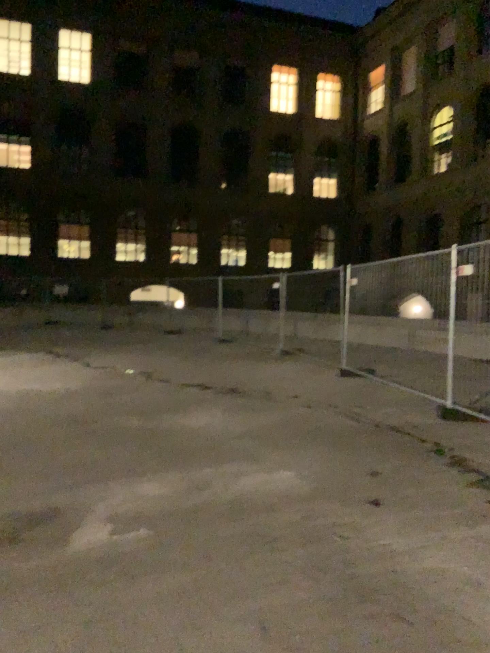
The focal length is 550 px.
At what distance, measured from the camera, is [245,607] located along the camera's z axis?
7.36ft

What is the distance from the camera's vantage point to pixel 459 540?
2.93 meters

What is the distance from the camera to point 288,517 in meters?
3.19

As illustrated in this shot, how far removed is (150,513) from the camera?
325 cm

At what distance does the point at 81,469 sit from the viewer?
160 inches

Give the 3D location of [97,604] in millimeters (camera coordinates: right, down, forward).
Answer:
(-607, 1178, 2258)

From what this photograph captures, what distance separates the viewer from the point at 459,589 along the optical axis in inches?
94.9

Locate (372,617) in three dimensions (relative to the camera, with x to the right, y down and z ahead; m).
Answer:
(0.51, 1.18, 2.17)

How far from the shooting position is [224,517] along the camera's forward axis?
318cm

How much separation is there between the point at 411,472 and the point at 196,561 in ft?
6.92

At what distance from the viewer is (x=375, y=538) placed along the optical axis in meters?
2.93

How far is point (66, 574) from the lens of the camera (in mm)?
2508

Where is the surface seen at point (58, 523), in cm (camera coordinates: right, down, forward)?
(-105, 115, 310)

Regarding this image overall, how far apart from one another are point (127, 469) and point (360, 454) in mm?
1902
